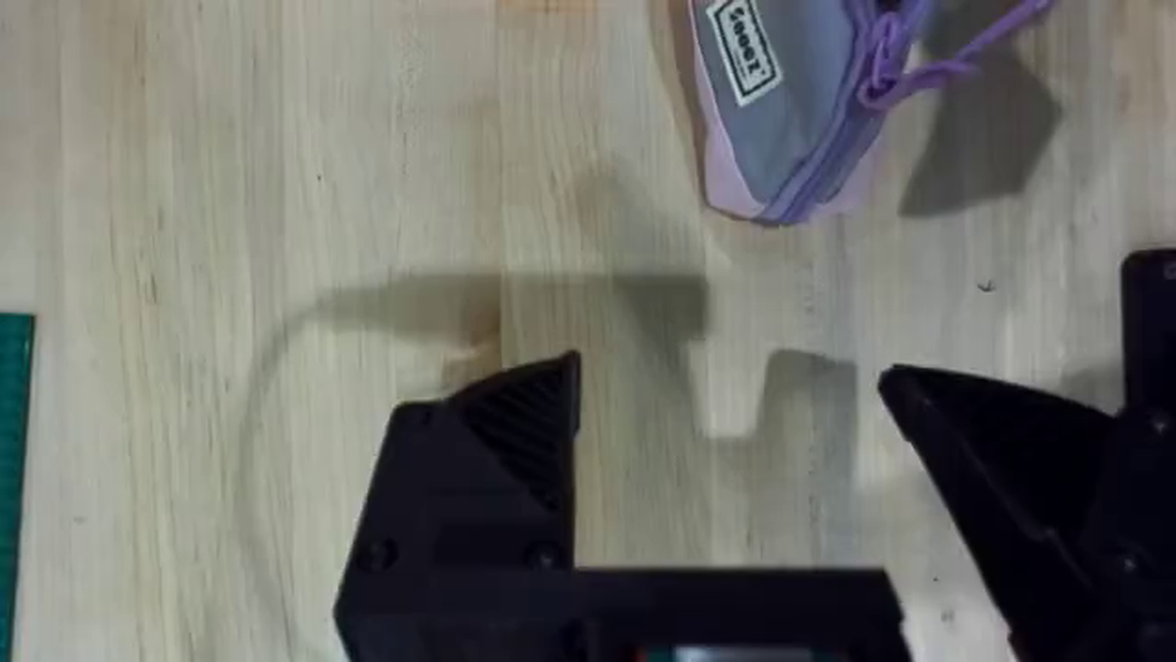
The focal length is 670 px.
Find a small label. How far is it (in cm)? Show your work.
Location: (748, 57)
Endpoints: (723, 56), (768, 40)
Span in the image = sqrt((768 - 723)**2 + (56 - 40)**2) = 48 px
True span ~ 1.8 cm
Distance = focal length * true span / span in the image = 670 * 1.8 / 48 = 25.1 cm
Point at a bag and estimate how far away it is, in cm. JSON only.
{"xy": [805, 79], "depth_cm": 23.4}
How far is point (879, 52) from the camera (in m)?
0.212
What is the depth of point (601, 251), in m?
0.298
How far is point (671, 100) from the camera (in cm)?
30.1
